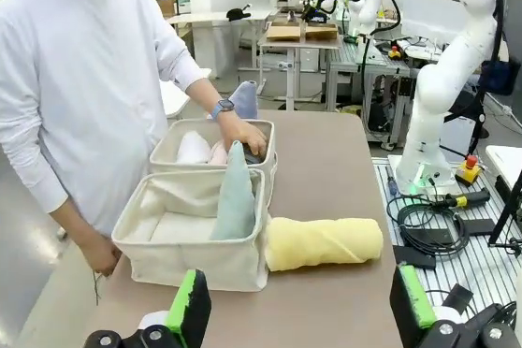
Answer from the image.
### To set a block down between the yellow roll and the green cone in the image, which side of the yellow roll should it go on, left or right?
left

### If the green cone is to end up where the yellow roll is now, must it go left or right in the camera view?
right

